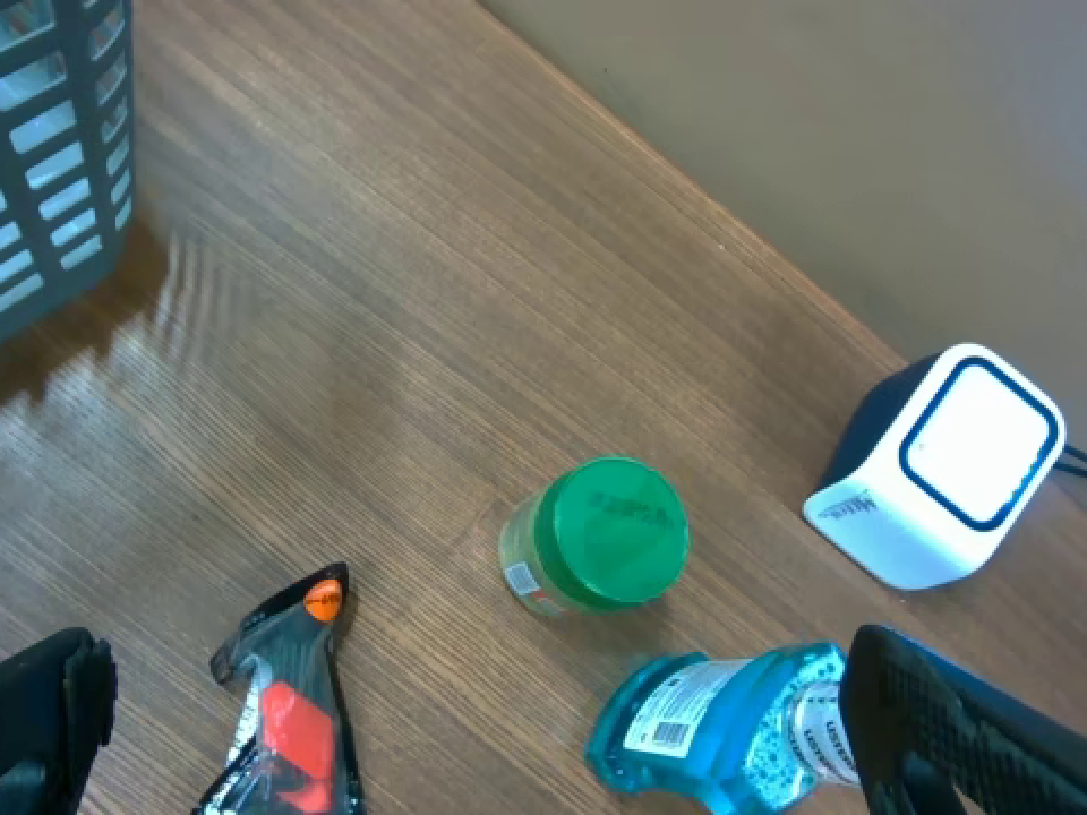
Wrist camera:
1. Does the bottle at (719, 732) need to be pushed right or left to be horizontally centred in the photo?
left
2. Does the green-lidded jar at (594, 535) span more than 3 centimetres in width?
yes
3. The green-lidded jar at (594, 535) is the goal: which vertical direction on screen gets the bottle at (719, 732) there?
up
